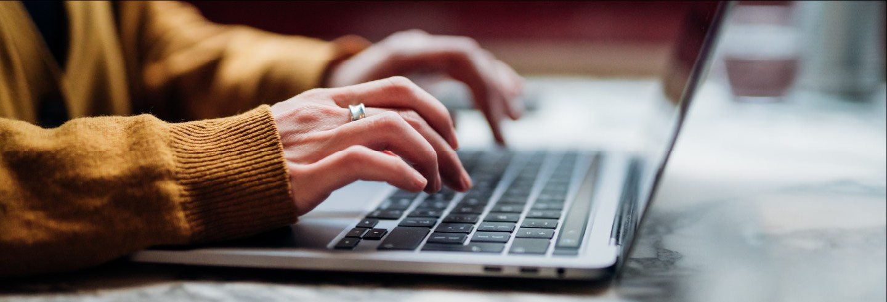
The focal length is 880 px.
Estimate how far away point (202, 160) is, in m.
0.43
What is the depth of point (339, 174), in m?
0.44
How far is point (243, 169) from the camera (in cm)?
43.2
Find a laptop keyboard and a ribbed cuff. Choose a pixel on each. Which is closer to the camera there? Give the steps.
Laptop keyboard: pixel (486, 209), depth ≈ 48.3 cm
Ribbed cuff: pixel (231, 176), depth ≈ 43.0 cm
Compare the depths: 43.0 < 48.3
Answer: ribbed cuff
